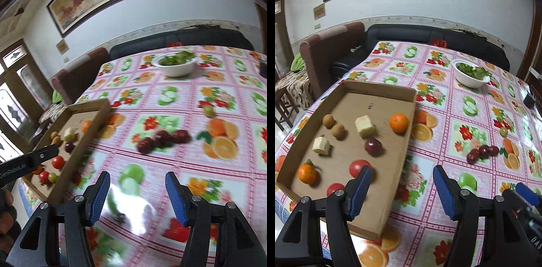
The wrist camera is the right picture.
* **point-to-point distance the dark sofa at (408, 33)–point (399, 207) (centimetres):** 158.5
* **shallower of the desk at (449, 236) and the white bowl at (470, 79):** desk
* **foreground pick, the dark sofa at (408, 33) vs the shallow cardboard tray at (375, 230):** shallow cardboard tray
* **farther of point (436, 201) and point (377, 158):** point (377, 158)
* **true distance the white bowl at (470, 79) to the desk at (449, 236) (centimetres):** 40.0
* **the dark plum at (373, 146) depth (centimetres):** 20.1
